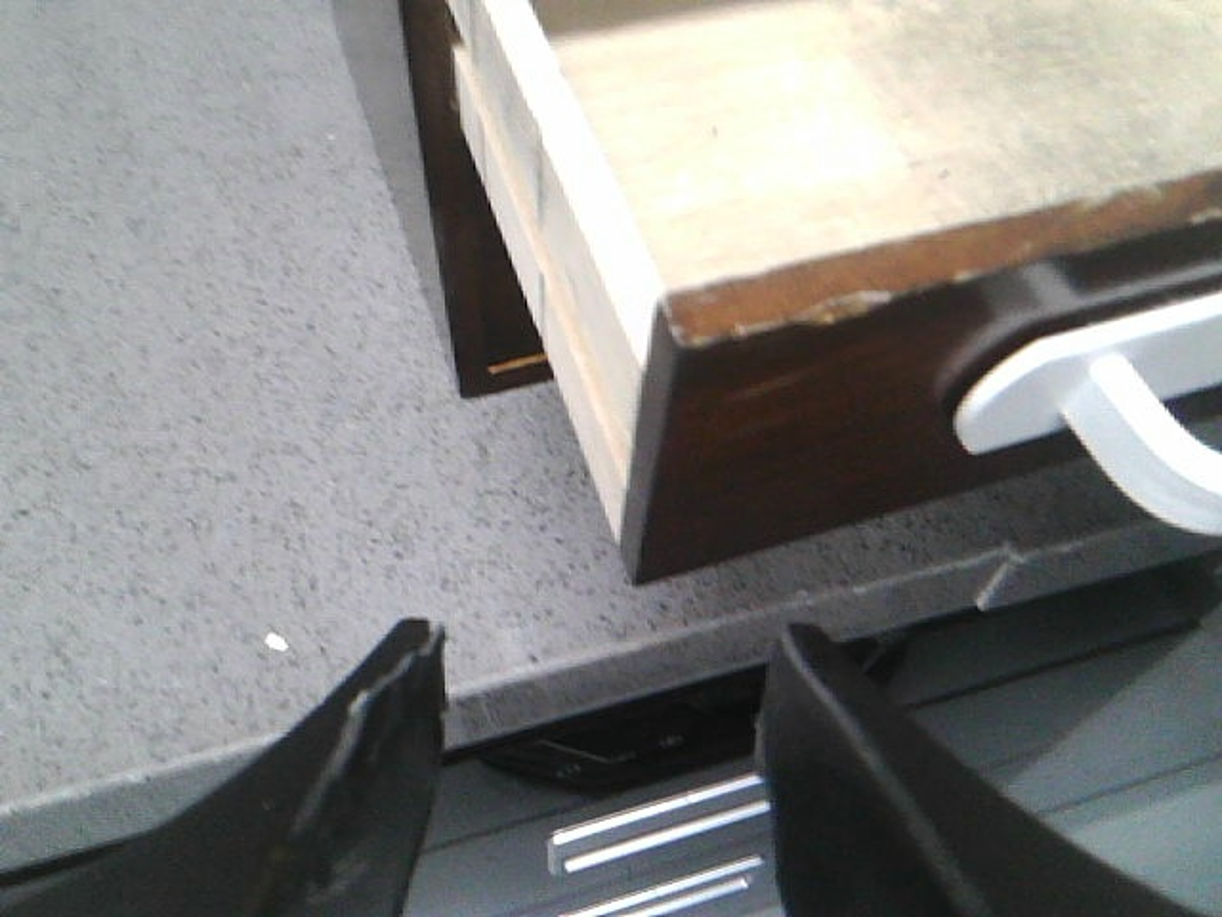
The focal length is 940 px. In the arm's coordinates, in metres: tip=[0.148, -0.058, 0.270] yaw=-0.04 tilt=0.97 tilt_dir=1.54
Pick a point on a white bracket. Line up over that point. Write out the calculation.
White bracket: at (1096, 381)
Spot straight below the gripper: (591, 904)
Error right in the picture: about 0.082 m
Error up in the picture: about 0.057 m
Picture right, in the arm's axes = (cos(yaw), sin(yaw)) = (cos(-0.04), sin(-0.04)) = (0.999, -0.040)
Picture up, in the arm's axes = (-sin(yaw), cos(yaw)) = (0.040, 0.999)
Move = error right * picture right + error up * picture up = 0.082 * (0.999, -0.040) + 0.057 * (0.040, 0.999) = (0.084, 0.054) m
Goal = tip + move = (0.148, -0.058) + (0.084, 0.054) = (0.232, -0.004) m
Distance to move = sqrt(0.084^2 + 0.054^2) = 0.100 m
Lined up before moving (within 0.02 m)? 0.100 >= 0.02, so no
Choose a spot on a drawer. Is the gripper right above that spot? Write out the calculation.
Drawer: at (787, 218)
Spot straight below the gripper: (591, 904)
Error right in the picture: about 0.046 m
Error up in the picture: about 0.142 m
Picture right, in the arm's axes = (cos(yaw), sin(yaw)) = (cos(-0.04), sin(-0.04)) = (0.999, -0.040)
Picture up, in the arm's axes = (-sin(yaw), cos(yaw)) = (0.040, 0.999)
Move = error right * picture right + error up * picture up = 0.046 * (0.999, -0.040) + 0.142 * (0.040, 0.999) = (0.052, 0.140) m
Goal = tip + move = (0.148, -0.058) + (0.052, 0.140) = (0.200, 0.082) m
Distance to move = sqrt(0.052^2 + 0.140^2) = 0.149 m
Lined up (within 0.02 m)? 0.149 >= 0.02, so no
